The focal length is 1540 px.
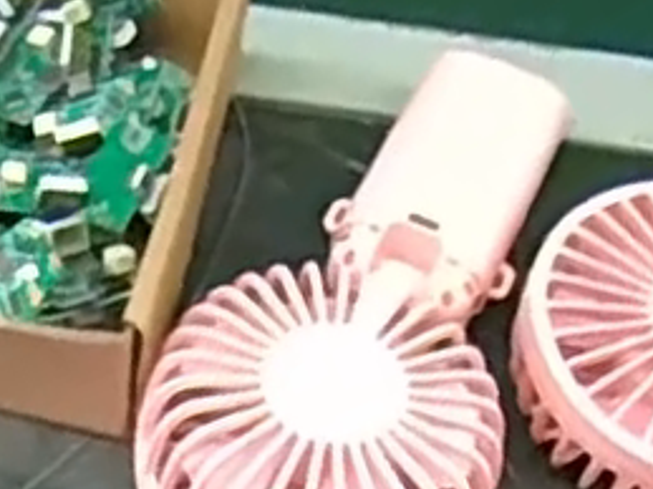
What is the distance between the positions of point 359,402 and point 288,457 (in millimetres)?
21

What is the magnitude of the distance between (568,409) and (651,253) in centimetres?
5.0

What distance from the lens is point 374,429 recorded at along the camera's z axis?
0.36m

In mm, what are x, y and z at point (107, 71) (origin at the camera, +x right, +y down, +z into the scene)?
(-63, -50, 440)

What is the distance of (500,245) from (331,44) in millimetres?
109

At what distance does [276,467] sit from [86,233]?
95mm

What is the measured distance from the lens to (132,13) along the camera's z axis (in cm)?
45.1

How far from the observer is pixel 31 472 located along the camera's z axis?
395 mm

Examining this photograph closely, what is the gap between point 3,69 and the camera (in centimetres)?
43.6

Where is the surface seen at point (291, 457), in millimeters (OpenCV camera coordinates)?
(-8, 50, 359)

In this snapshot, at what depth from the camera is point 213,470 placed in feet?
1.18

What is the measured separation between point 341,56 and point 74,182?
123 millimetres

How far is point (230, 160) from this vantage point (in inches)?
18.09

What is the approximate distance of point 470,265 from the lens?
415 millimetres

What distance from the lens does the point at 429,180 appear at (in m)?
0.43

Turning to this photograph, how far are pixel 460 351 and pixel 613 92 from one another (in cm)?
14.3

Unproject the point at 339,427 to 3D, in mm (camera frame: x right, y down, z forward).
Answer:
(3, 43, 360)

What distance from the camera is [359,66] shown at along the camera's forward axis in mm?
495
